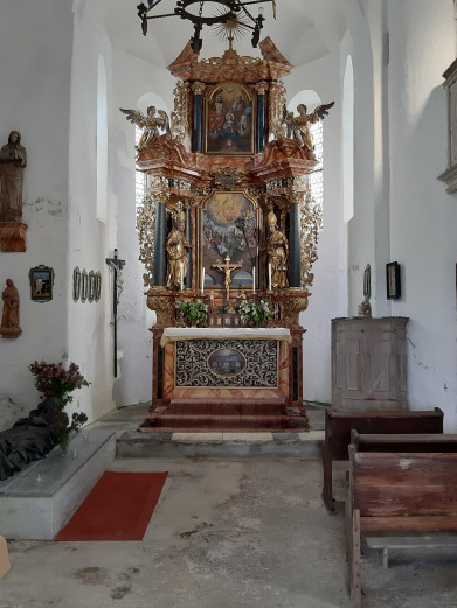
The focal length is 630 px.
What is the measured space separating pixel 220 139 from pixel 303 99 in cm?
243

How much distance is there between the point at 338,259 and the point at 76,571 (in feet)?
27.4

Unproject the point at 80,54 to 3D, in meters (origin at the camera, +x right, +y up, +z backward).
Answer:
(-2.03, 3.43, -8.46)

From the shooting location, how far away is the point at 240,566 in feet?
14.3

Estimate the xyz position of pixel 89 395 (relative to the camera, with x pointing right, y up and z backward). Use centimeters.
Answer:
(-203, -133, -926)

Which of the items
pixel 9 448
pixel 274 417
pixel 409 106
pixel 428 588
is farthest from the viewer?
pixel 274 417

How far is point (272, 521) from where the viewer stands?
5.34 meters

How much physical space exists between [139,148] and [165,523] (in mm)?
6814

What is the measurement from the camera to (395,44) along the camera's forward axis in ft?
25.3

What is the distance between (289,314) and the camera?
412 inches

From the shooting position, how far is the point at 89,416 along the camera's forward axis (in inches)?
365

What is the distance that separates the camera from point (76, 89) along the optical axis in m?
8.32

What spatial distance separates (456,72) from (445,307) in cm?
246

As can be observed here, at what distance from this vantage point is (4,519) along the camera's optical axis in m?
5.00

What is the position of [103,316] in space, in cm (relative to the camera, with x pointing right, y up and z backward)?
(-200, -20, -1006)

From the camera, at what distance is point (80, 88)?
8.52m

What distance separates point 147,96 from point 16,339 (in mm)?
6237

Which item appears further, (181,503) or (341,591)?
(181,503)

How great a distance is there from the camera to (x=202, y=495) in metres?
6.09

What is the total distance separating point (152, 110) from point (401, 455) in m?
8.09

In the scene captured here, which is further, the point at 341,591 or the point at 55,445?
the point at 55,445

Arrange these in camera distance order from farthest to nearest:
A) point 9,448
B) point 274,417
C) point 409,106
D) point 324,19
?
point 324,19 → point 274,417 → point 409,106 → point 9,448

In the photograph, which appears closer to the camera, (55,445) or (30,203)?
(55,445)
